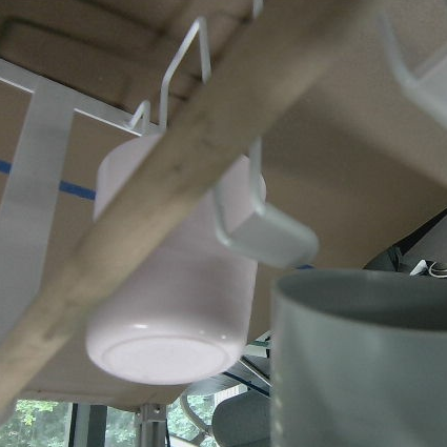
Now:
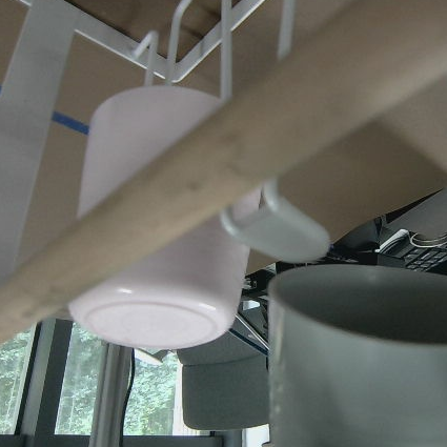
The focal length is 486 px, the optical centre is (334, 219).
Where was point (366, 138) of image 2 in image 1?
[363, 169]
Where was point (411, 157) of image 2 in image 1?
[411, 182]
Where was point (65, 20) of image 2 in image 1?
[65, 100]
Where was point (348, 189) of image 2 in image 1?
[356, 225]
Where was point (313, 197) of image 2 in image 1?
[323, 238]
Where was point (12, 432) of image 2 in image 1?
out of view
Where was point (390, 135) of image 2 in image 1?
[386, 163]
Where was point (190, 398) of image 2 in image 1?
out of view
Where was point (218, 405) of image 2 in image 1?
out of view
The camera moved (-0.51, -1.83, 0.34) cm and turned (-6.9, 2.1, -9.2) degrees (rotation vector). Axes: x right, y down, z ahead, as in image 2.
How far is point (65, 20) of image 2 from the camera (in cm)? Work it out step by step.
In image 1: (65, 100)
Lens distortion: small
Corrected for the turn = (65, 100) rotated by (6.9, -2.1, 9.2) degrees = (58, -14)
Parallax in y = -14 - 20 = -34 px
Pixels from centre = -14 - 219 = -233 px
Depth = (focal length * move down - pixels from centre * move ahead) / parallax = (486 * (-1.83) - (-233) * 0.34) / (-34) = (-889.38 - (-79.22)) / (-34) = -810.16 / (-34) = 23.8 cm
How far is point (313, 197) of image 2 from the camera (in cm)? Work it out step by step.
In image 1: (323, 238)
Lens distortion: small
Corrected for the turn = (323, 238) rotated by (6.9, -2.1, 9.2) degrees = (307, 176)
Parallax in y = 176 - 197 = -21 px
Pixels from centre = 176 - 219 = -43 px
Depth = (focal length * move down - pixels from centre * move ahead) / parallax = (486 * (-1.83) - (-43) * 0.34) / (-21) = (-889.38 - (-14.62)) / (-21) = -874.76 / (-21) = 41.7 cm
